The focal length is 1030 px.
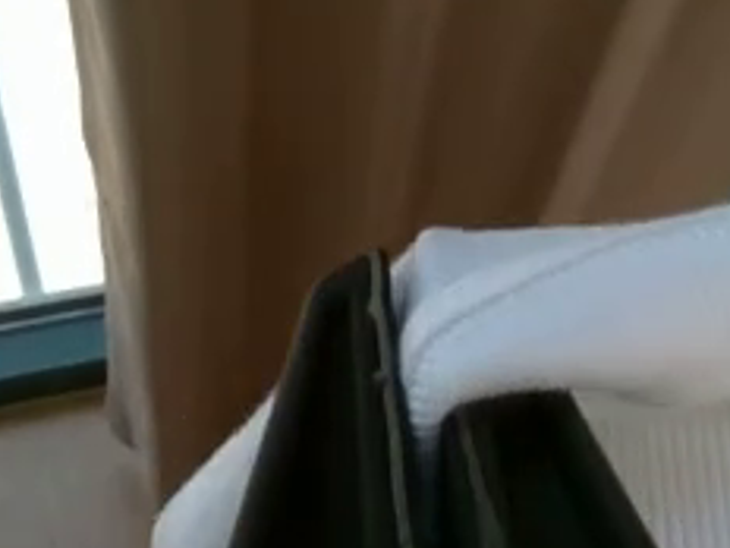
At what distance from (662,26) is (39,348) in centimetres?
86.2

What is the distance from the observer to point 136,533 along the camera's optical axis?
1193 mm

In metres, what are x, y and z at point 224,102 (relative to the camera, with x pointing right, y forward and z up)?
(-0.107, 0.775, 0.128)

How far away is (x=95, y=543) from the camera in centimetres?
117.8

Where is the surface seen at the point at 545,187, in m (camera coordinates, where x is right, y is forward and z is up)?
(0.162, 0.941, 0.077)

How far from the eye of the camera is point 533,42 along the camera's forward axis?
2.612 feet

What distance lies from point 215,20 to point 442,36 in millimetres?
170

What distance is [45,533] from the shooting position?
3.867 ft

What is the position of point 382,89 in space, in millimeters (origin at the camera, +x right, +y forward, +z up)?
(12, 805, 142)

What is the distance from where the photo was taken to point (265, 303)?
102.2 cm

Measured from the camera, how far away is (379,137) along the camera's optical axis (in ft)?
2.788

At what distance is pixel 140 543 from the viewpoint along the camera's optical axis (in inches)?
46.66

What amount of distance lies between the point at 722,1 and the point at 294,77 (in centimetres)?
32.8

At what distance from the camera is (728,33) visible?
0.824m

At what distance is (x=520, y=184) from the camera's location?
0.934 metres
